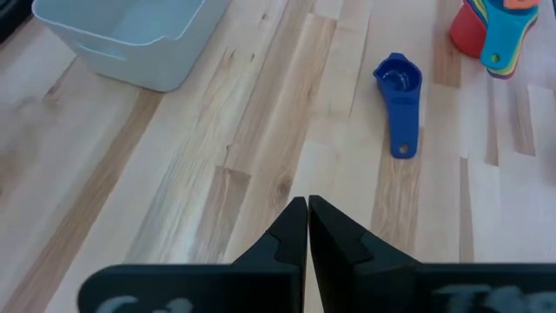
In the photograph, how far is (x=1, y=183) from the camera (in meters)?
0.281

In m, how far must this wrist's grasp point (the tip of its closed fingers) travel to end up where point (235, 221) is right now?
0.181

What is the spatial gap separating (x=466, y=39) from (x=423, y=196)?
9.04 inches

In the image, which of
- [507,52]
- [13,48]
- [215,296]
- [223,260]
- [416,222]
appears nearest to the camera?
[215,296]

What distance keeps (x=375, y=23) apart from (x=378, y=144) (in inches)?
7.79

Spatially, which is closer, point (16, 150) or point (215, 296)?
point (215, 296)

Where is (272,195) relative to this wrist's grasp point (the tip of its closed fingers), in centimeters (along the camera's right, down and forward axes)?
(-1.9, 1.7, 18.0)

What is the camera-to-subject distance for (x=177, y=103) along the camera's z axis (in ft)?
1.081

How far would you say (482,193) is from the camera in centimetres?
30.1

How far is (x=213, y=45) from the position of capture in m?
0.369

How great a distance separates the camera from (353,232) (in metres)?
0.074

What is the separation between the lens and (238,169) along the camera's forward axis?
29.9 centimetres

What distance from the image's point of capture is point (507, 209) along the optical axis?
0.965 feet

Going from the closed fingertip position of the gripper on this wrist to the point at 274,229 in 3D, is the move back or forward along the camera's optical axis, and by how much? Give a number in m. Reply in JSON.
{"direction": "back", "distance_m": 0.034}

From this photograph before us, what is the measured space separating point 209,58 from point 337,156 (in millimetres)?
205

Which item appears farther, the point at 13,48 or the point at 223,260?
the point at 13,48

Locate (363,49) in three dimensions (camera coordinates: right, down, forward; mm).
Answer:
(112, -149, 378)

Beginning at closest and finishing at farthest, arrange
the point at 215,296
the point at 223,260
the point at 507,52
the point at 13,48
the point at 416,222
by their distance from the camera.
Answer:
1. the point at 215,296
2. the point at 223,260
3. the point at 416,222
4. the point at 507,52
5. the point at 13,48

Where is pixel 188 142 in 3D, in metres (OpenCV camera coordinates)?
(-0.101, -0.019, 0.310)

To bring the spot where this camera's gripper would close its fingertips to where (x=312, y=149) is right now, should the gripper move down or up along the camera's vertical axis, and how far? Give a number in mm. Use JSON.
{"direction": "up", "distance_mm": 31}

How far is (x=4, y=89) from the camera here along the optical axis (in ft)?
1.068

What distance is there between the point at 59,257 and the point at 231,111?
0.219 m

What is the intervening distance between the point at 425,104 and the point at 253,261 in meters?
0.351

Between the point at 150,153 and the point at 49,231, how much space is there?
116 mm

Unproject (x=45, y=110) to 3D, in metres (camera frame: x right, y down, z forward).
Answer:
(-0.268, -0.055, 0.317)

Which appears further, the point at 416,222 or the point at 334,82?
the point at 334,82

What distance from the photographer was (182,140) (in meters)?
0.310
